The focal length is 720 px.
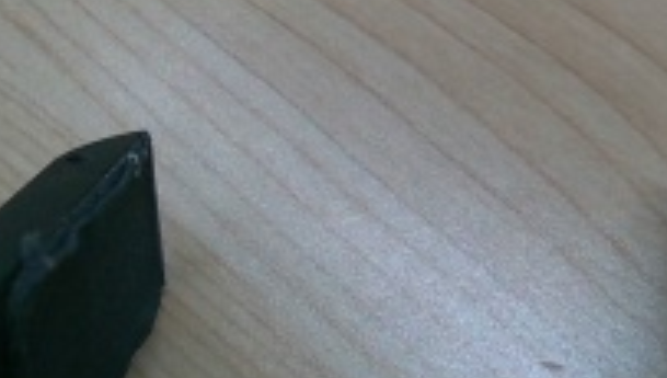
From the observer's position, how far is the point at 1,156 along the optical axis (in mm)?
116

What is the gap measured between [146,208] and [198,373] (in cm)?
2.8

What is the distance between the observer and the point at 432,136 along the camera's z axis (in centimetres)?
11.3

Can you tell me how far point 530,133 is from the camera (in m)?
0.112

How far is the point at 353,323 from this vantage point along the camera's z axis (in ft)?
0.335

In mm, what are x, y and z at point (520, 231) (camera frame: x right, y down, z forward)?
(28, 6, 106)

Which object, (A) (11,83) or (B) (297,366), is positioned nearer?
(B) (297,366)

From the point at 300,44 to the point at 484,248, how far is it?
0.047 meters

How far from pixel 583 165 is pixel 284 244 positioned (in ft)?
0.156

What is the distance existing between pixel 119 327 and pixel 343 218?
0.039 metres

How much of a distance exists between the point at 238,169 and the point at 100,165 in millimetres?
35

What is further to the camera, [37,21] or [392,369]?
[37,21]

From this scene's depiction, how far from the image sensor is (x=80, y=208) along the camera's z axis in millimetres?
72

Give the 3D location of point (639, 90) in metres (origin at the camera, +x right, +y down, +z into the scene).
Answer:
(0.051, -0.016, 0.114)

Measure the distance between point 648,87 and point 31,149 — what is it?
10.1cm

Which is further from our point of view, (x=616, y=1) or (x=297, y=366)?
(x=616, y=1)

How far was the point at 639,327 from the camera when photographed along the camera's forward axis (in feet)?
0.325

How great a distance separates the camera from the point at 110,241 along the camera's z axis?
0.251 ft

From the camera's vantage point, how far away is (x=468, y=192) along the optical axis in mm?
109

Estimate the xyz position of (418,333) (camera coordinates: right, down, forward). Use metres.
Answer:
(0.012, 0.020, 0.101)

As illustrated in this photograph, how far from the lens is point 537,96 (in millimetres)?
115
